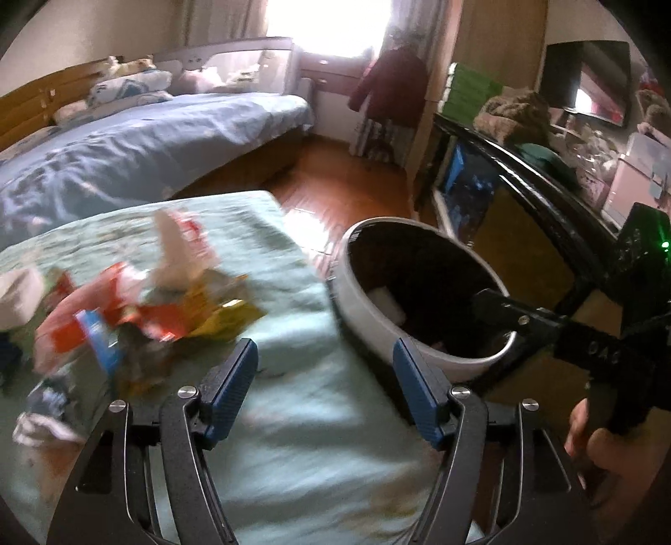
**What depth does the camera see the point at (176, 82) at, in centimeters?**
146.7

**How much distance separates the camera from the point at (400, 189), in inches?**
71.3

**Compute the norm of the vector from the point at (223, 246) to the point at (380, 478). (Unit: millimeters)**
253

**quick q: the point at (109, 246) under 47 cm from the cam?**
yes

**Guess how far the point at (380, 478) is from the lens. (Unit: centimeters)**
12.4

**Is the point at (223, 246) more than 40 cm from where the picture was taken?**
no

